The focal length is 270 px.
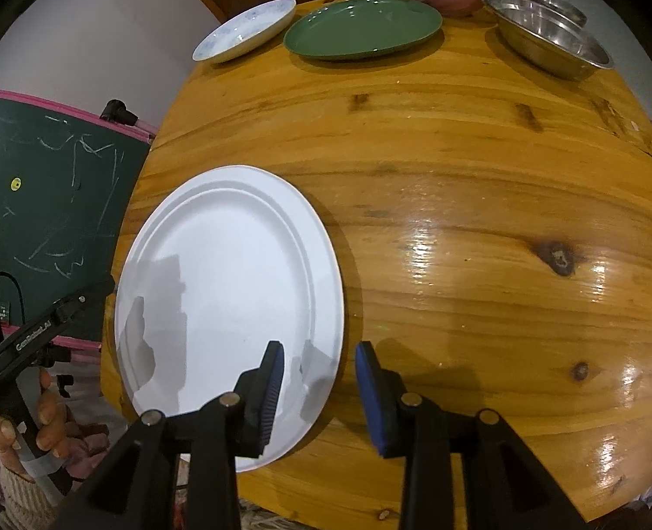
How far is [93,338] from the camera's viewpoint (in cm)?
39.3

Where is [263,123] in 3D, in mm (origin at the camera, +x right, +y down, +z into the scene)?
(-56, -130, 214)

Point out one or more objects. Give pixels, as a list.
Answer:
- green plate (361, 27)
- patterned plate (243, 29)

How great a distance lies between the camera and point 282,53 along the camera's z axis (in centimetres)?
24.6

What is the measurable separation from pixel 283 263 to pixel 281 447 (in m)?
0.113

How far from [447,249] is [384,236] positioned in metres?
0.038

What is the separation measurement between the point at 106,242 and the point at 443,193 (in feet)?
2.013

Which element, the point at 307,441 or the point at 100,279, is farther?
the point at 100,279

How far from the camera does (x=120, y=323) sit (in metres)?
0.196

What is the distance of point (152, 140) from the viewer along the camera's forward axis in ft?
1.637

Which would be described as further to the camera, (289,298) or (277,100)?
(277,100)

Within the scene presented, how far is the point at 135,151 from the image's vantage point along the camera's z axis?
46.8 cm

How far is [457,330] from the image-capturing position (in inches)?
5.06

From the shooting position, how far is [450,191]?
14.7 cm

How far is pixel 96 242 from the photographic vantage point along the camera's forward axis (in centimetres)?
41.1

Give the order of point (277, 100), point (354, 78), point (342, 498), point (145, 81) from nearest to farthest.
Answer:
point (342, 498), point (354, 78), point (277, 100), point (145, 81)

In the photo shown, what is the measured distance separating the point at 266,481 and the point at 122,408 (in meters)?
0.198

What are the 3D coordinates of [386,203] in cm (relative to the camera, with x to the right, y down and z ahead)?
(3.8, -3.8, 15.8)
